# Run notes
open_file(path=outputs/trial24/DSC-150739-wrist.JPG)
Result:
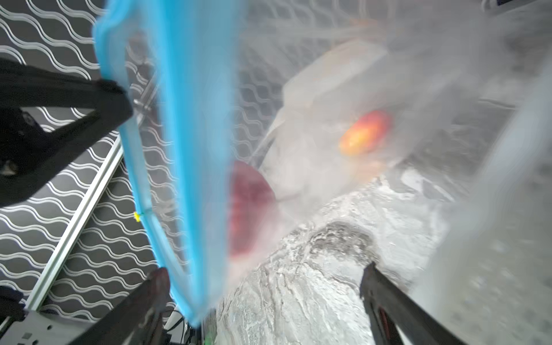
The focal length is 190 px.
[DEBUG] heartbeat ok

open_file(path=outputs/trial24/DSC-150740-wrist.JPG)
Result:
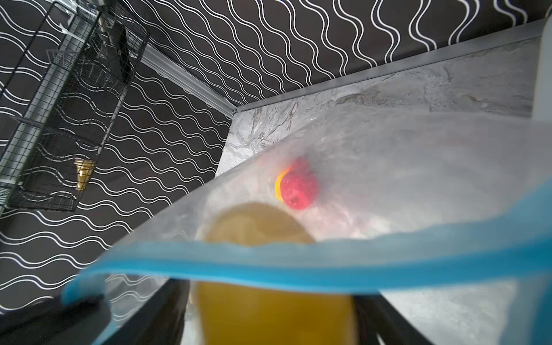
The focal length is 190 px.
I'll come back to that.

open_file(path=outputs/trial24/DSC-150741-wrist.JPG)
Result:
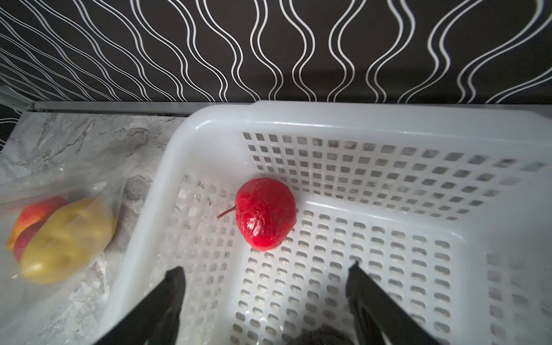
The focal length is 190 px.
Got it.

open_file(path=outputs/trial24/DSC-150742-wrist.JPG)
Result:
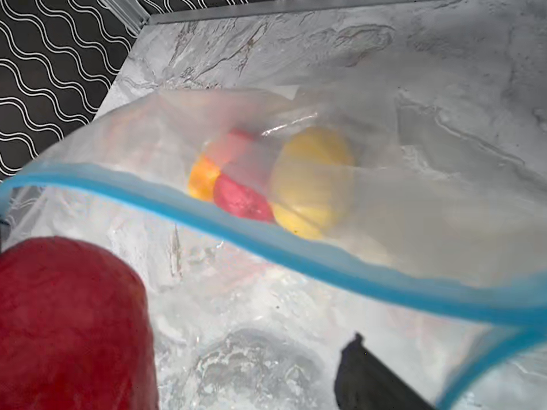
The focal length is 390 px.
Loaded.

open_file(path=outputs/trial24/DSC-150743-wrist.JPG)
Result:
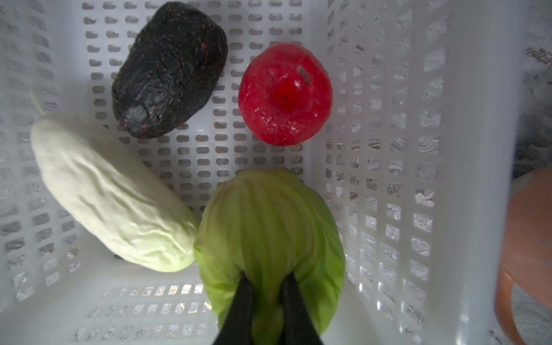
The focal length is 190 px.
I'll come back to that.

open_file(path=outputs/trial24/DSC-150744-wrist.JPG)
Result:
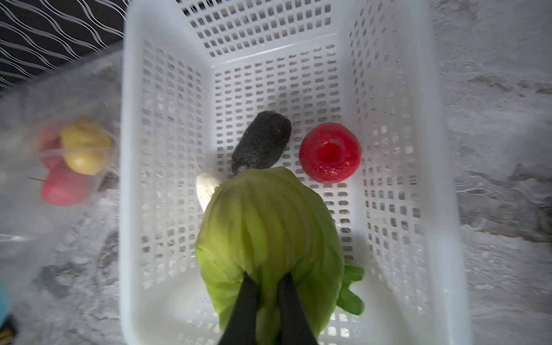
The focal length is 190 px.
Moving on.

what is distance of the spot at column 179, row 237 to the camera 22.9 cm.
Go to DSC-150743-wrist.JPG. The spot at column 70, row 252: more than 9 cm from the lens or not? Yep.
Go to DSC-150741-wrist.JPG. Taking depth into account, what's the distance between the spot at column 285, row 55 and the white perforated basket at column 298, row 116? 12.8 cm.
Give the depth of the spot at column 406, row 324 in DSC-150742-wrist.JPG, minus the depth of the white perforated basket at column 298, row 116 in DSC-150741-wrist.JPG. 18.6 cm.
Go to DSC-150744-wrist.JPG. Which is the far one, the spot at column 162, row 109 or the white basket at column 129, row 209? The spot at column 162, row 109.
